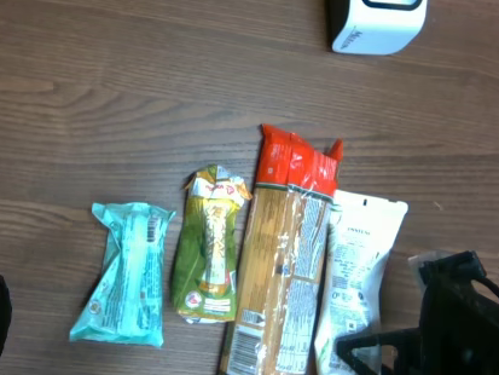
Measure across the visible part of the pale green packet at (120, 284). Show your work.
Physical size ≈ 12.2 cm
Edges: (115, 342), (128, 203)
Size in pixels = √((128 - 115)² + (342 - 203)²) = 140 px
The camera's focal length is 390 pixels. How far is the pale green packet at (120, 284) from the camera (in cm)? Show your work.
Distance from the camera = focal length · physical size / size in pixels = 390 · 12.2 / 140 = 34.0 cm
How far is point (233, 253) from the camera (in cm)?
37.5
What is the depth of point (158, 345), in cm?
35.1
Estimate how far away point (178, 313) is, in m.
0.380
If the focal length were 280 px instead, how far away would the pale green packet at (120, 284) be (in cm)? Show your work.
Distance from the camera = focal length · physical size / size in pixels = 280 · 12.2 / 140 = 24.4 cm
